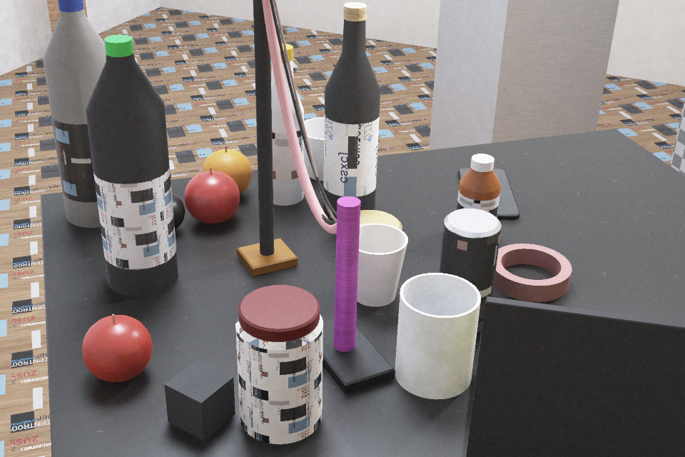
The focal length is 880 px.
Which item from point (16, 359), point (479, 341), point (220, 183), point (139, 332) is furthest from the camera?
point (16, 359)

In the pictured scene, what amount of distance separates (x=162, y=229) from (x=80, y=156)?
20.3 cm

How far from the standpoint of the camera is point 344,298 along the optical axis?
933 mm

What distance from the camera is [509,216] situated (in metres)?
1.27

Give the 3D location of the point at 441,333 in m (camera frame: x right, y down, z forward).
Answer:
(0.099, 0.105, 0.882)

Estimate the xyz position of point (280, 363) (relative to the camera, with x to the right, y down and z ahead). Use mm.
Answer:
(-57, 123, 804)

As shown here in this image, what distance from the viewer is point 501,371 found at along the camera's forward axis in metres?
0.75

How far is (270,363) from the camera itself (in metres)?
0.81

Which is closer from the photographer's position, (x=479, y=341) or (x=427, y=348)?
(x=427, y=348)

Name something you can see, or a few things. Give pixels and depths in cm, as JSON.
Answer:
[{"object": "mug", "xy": [437, 339], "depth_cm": 88.7}]

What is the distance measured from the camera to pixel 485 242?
99.3cm

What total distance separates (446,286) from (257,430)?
0.26 m

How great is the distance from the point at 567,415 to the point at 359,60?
0.58 meters

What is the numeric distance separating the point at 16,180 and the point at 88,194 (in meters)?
2.02

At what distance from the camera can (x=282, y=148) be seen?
4.098ft

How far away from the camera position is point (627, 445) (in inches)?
30.76

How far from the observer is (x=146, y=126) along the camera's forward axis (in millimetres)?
979

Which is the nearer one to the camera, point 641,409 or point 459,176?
point 641,409
